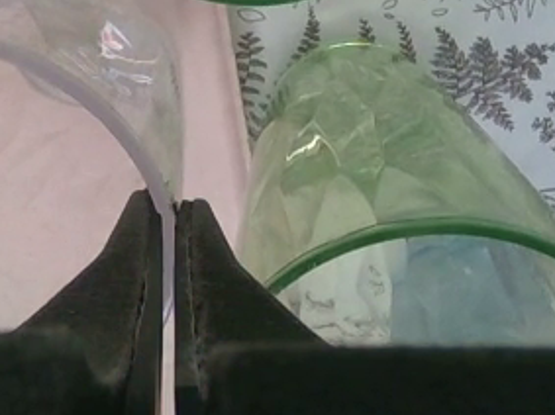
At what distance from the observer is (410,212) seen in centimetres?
14.5

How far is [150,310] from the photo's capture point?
3.58 inches

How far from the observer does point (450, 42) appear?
26.6 cm

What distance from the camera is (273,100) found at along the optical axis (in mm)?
271

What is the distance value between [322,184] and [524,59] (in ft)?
0.440

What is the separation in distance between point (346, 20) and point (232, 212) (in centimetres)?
8.3

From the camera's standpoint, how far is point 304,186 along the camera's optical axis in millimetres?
174

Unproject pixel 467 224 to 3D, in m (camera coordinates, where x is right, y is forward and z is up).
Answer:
(0.033, 0.141, -0.003)

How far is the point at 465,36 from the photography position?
0.870ft

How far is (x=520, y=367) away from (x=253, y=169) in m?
0.227

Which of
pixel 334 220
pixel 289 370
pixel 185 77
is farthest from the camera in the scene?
pixel 185 77

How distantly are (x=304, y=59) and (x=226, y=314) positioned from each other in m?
0.189

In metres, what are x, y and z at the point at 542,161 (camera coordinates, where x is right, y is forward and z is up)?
(0.095, 0.291, 0.017)

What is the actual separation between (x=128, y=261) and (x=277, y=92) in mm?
173

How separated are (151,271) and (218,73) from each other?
170 mm

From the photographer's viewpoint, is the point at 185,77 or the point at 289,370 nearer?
the point at 289,370

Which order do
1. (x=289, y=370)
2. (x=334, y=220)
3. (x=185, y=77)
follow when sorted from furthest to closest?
(x=185, y=77), (x=334, y=220), (x=289, y=370)

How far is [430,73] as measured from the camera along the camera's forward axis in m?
0.272

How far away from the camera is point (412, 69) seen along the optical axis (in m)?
0.254

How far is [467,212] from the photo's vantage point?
5.67 inches

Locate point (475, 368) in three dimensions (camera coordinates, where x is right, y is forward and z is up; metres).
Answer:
(0.009, 0.037, -0.007)
